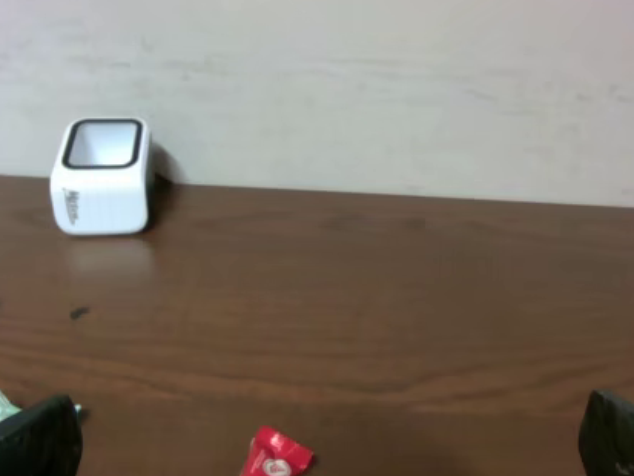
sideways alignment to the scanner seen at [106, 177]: Left by 8.2 inches.
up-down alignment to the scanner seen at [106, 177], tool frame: Down by 2.2 inches.
